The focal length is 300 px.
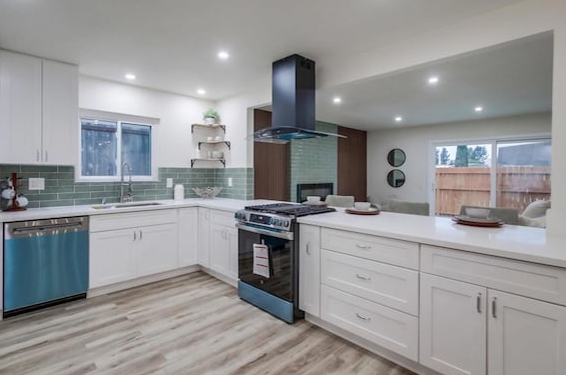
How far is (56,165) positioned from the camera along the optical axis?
313cm

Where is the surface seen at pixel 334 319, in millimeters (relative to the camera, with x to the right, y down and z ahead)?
(388, 1008, 2317)

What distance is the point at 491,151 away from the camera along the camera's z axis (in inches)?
238

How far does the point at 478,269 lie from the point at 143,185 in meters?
3.75

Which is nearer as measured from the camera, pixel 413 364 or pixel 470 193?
pixel 413 364

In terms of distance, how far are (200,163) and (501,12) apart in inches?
146

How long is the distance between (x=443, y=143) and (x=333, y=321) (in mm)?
5791

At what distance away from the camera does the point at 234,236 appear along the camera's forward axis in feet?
10.6

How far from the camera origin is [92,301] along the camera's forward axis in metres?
2.97

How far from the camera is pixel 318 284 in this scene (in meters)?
2.43

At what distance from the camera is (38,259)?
8.85ft

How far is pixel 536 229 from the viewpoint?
2129 millimetres

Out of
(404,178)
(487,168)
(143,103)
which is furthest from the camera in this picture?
(404,178)

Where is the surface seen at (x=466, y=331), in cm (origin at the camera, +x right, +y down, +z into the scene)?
(99, 78, 166)

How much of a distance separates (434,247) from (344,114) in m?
4.27

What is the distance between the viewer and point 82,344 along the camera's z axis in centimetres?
222

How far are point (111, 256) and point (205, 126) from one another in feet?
7.32

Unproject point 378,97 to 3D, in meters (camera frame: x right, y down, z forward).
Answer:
(1.39, -1.32, 4.39)

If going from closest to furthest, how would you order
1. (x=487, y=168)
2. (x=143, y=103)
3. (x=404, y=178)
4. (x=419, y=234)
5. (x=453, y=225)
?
(x=419, y=234) → (x=453, y=225) → (x=143, y=103) → (x=487, y=168) → (x=404, y=178)

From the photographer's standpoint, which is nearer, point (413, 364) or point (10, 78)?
point (413, 364)

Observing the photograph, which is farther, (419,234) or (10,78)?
(10,78)

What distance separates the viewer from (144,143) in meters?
4.05

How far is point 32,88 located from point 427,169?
23.2 feet
